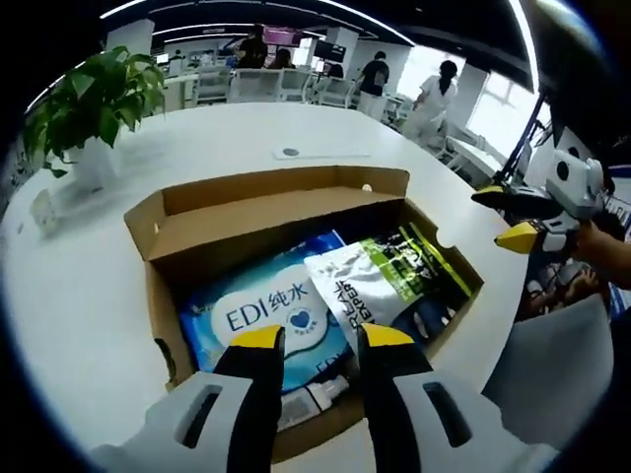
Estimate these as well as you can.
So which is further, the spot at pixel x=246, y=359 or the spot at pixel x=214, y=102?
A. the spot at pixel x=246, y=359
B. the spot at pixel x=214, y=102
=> B
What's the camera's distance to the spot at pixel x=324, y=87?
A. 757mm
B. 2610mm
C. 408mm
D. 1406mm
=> B
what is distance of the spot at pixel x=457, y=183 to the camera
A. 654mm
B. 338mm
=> A
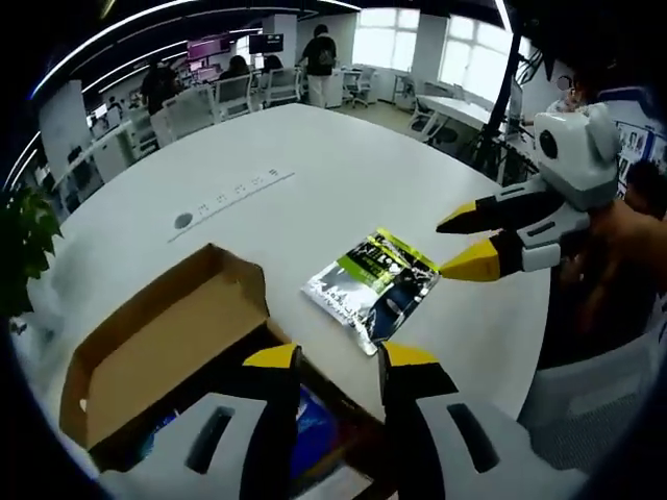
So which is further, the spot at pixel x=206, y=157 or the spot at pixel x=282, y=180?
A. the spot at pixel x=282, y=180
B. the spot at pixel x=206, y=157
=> B
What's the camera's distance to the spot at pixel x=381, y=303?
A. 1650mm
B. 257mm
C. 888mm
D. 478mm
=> B
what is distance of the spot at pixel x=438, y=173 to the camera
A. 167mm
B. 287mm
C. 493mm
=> C
